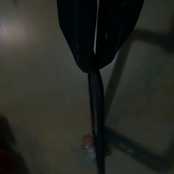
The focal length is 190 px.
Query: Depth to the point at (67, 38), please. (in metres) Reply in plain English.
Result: The range from the camera to the point at (67, 38) is 0.079m.
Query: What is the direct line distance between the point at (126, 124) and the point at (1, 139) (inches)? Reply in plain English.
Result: The distance separating the point at (126, 124) and the point at (1, 139) is roughly 11.1in.
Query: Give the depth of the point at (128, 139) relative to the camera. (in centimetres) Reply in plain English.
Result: Looking through the camera, the point at (128, 139) is about 17.2cm away.
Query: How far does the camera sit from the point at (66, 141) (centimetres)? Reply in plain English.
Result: The range from the camera to the point at (66, 141) is 23.4cm.
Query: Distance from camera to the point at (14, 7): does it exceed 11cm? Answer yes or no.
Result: yes
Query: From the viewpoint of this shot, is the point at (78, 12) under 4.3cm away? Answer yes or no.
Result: no
